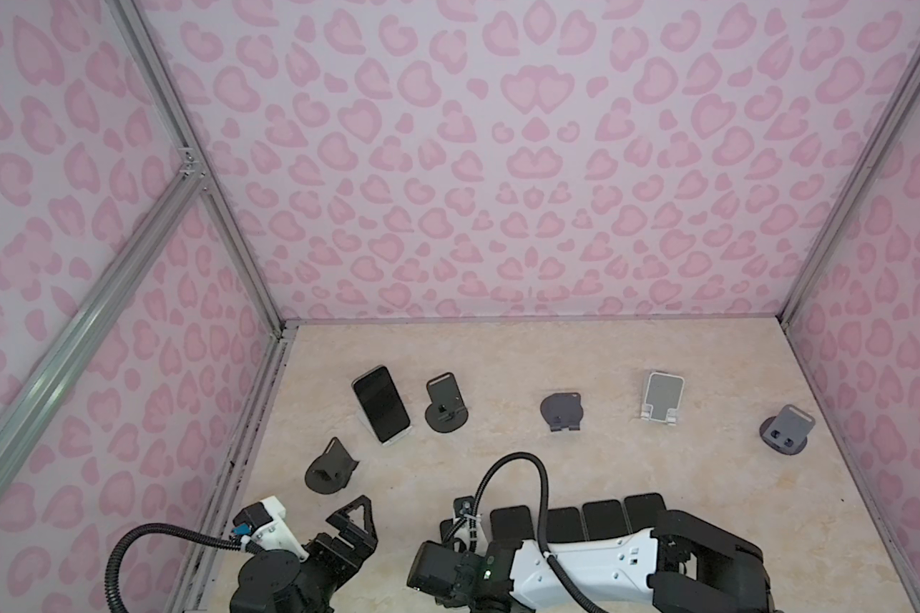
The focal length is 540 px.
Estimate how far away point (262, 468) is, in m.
0.999
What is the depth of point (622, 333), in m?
1.222
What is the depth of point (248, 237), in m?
1.081
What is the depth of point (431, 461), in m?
0.999
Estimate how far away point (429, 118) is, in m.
0.918
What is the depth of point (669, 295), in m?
1.225
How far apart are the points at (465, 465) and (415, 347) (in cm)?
31.3
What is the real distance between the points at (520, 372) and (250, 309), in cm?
60.5
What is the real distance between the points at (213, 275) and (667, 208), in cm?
88.6
